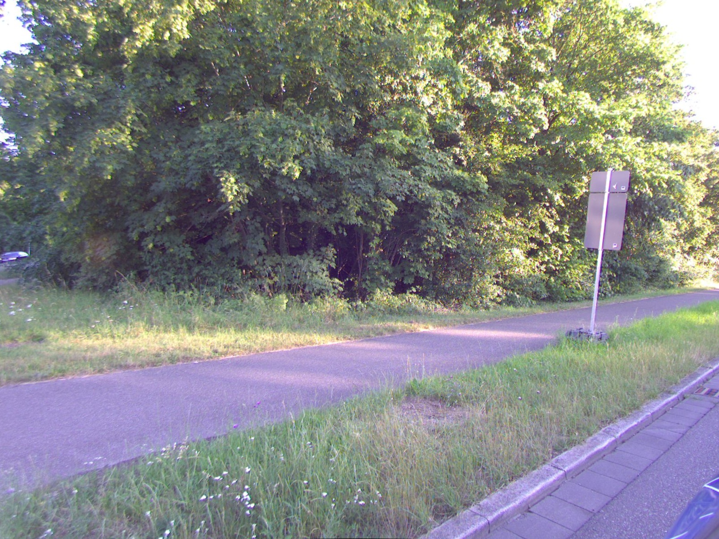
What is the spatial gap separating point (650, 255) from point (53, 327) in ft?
76.5

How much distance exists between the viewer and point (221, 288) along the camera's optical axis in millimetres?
10498

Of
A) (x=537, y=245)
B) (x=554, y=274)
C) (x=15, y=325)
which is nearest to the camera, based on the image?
(x=15, y=325)

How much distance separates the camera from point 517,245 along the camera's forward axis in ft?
44.8

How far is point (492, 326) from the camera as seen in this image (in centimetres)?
950

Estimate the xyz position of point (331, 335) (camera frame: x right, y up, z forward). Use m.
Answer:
(-0.46, -1.07, 7.59)

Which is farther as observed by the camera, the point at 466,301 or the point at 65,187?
the point at 466,301

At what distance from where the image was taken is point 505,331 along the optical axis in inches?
352

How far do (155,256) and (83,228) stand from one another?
204 cm

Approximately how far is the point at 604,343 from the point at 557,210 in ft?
29.6

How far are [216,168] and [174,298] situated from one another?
2996 mm

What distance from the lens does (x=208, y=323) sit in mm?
7648

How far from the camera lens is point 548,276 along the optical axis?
16.4 metres

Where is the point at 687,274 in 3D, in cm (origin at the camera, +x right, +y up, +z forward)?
(2022, -29, 2746)

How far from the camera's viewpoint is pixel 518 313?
446 inches

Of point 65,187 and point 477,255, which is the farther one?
point 477,255

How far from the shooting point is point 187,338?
670cm

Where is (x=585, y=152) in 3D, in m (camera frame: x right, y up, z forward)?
(6.54, 3.25, 12.85)

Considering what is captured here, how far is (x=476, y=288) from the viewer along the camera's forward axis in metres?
12.7

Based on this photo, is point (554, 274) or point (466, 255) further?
point (554, 274)

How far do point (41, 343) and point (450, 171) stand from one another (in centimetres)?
931

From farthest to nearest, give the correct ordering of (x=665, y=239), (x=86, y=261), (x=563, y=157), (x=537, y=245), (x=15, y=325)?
(x=665, y=239) → (x=537, y=245) → (x=563, y=157) → (x=86, y=261) → (x=15, y=325)

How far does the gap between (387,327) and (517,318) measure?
3.89 meters
